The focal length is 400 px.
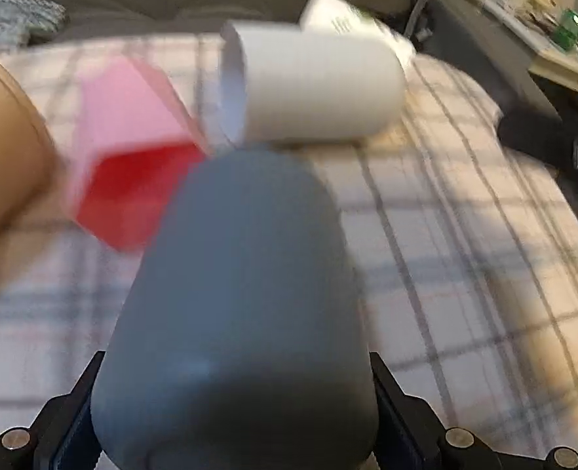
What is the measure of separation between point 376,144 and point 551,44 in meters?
0.912

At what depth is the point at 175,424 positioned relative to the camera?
0.222ft

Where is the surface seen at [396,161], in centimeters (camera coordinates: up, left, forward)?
(4.9, -7.3, 26.3)

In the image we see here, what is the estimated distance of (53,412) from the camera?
7.4 cm

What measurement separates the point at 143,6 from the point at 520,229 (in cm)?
84.5

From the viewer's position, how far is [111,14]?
0.737 metres

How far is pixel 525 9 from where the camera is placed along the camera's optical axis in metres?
0.908

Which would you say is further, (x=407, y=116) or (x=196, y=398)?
(x=407, y=116)

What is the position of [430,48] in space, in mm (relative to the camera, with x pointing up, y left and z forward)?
(431, -338, 828)

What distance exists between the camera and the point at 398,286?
20.1cm

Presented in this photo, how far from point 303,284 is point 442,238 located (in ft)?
0.539

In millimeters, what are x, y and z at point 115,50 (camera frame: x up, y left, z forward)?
(158, 140, 292)

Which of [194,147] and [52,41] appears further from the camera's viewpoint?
[52,41]

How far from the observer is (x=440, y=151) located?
28.3cm

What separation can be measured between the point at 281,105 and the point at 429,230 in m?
0.111

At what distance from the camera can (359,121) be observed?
23.2 cm

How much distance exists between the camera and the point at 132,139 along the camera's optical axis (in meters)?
0.142

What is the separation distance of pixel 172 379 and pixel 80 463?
3.4 cm

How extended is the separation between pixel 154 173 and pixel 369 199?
130 millimetres

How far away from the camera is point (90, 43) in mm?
295

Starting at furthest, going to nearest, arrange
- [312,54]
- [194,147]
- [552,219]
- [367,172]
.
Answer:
1. [552,219]
2. [367,172]
3. [312,54]
4. [194,147]

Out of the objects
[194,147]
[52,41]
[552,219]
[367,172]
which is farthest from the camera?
[52,41]

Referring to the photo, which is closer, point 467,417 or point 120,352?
point 120,352
